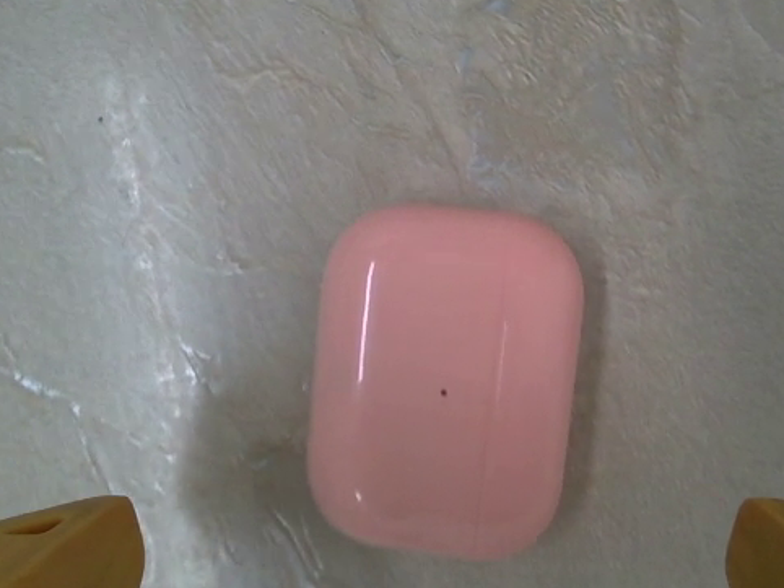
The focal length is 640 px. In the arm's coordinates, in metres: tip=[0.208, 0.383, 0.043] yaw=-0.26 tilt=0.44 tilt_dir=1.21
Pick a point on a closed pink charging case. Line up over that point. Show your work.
Closed pink charging case: pixel (446, 380)
Going straight down, the gripper lands at: (430, 497)
Offset right in the picture ≈ 0.003 m
Offset up in the picture ≈ 0.019 m
Picture right, in the arm's axes = (cos(yaw), sin(yaw)) = (cos(-0.26), sin(-0.26)) = (0.966, -0.257)
Picture up, in the arm's axes = (-sin(yaw), cos(yaw)) = (0.257, 0.966)
Move = offset right × picture right + offset up × picture up = 0.003 × (0.966, -0.257) + 0.019 × (0.257, 0.966) = (0.008, 0.018) m
New position = tip + move = (0.208, 0.383) + (0.008, 0.018) = (0.216, 0.401) m
Distance to move = √(0.008² + 0.018²) = 0.01970 m
Lined up already (within 0.02 m)? 0.01970 < 0.02, so yes
